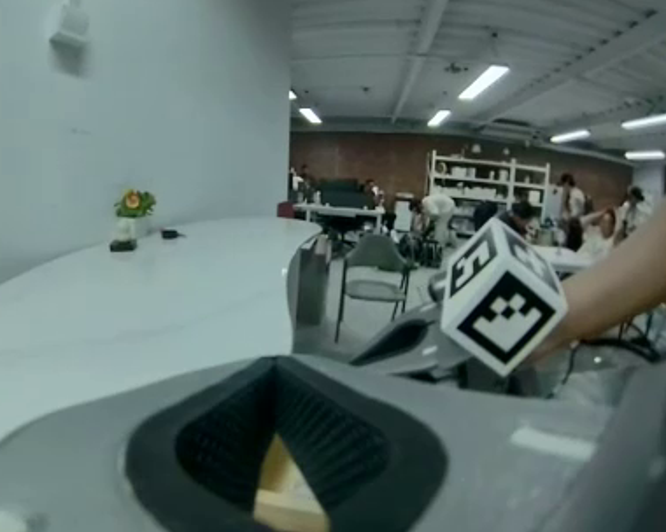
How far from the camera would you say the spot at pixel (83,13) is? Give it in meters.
approx. 0.25 m
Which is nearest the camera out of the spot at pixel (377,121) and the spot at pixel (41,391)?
the spot at pixel (41,391)
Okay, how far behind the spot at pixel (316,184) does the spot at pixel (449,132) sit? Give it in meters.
approx. 0.64 m
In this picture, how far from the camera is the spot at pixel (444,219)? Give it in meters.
approx. 3.78 m
